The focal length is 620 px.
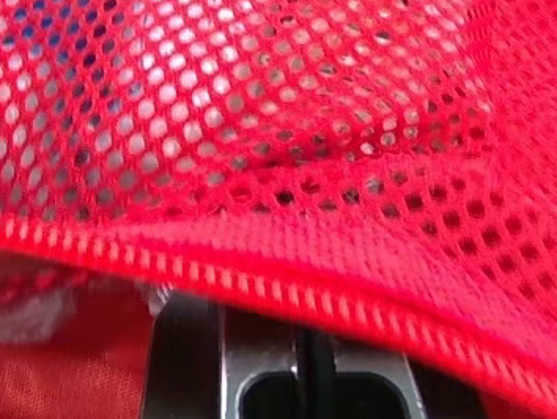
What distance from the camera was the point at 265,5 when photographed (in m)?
0.101

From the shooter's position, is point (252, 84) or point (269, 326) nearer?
point (269, 326)

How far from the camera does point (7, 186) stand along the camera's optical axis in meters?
0.082

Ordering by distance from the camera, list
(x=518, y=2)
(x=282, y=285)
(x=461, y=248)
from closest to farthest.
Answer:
(x=282, y=285)
(x=461, y=248)
(x=518, y=2)

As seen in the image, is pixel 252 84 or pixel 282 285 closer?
pixel 282 285

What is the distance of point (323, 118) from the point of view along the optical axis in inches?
3.52

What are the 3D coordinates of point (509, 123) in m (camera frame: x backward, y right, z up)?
(-0.107, 0.039, 0.015)

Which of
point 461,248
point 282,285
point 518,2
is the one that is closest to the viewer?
point 282,285

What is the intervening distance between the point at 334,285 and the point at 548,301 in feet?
0.102

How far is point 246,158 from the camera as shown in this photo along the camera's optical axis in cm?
8.3

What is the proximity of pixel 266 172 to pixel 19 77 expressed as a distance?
0.039 metres

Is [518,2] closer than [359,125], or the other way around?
[359,125]

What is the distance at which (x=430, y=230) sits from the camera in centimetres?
8.1

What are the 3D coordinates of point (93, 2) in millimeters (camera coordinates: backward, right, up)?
(-99, -32, 35)

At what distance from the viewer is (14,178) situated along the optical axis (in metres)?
0.083

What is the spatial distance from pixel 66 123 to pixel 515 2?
94 millimetres

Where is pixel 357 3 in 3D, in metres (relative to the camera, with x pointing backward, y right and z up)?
(-0.111, 0.014, 0.037)

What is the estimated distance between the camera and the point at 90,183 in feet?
0.272

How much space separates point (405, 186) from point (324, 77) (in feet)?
0.078

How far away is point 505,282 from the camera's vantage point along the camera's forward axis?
0.258ft

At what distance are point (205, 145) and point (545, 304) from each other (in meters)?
0.047

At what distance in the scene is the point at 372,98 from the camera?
3.93 inches
